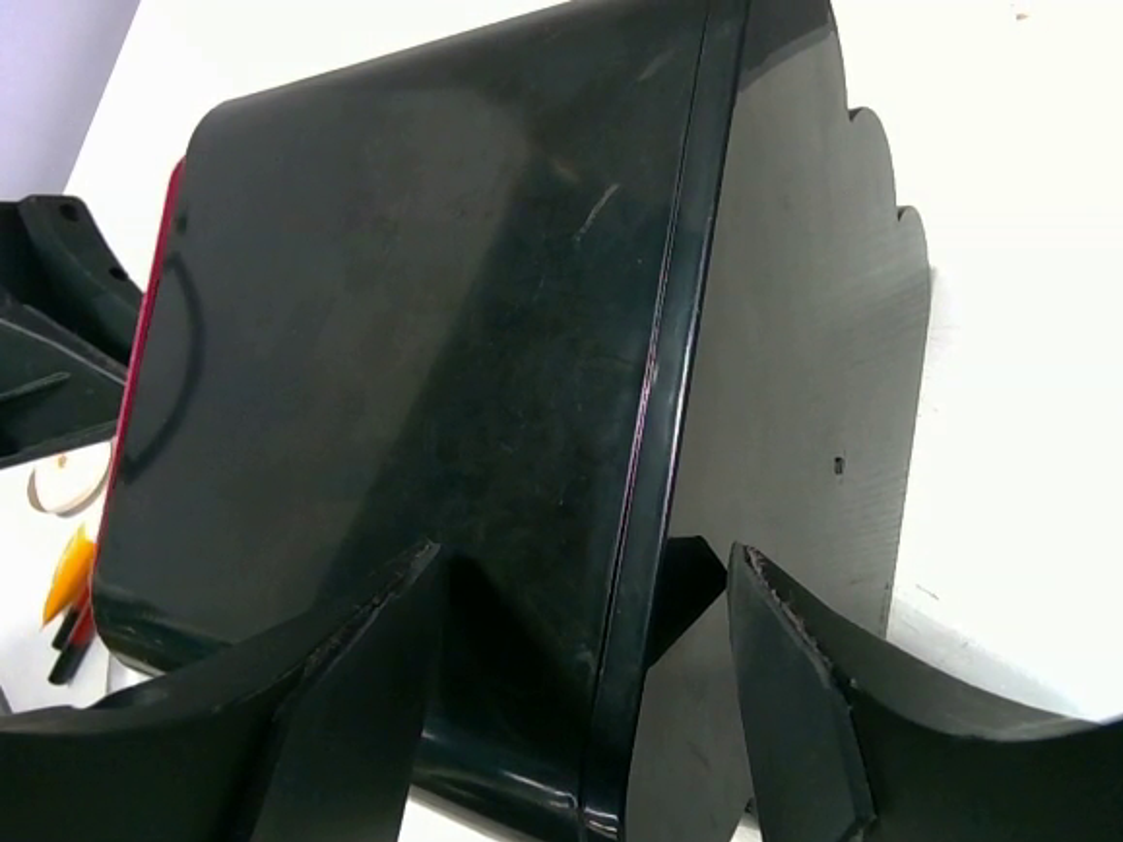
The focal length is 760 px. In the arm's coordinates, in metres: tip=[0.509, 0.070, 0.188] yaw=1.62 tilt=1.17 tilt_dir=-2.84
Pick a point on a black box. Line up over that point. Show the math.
Black box: at (390, 291)
Going straight down, the gripper lands at: (589, 561)
Error right in the picture ≈ -0.045 m
Error up in the picture ≈ 0.061 m
Picture right, in the arm's axes = (cos(yaw), sin(yaw)) = (cos(1.62), sin(1.62)) = (-0.049, 0.999)
Picture up, in the arm's axes = (-sin(yaw), cos(yaw)) = (-0.999, -0.049)
Move = error right × picture right + error up × picture up = -0.045 × (-0.049, 0.999) + 0.061 × (-0.999, -0.049) = (-0.059, -0.048) m
Target = tip + move = (0.509, 0.070) + (-0.059, -0.048) = (0.450, 0.022) m
Length of the move = √((-0.059)² + (-0.048)²) = 0.076 m
Lined up before moving (within 0.02 m)? 0.076 ≥ 0.02, so no
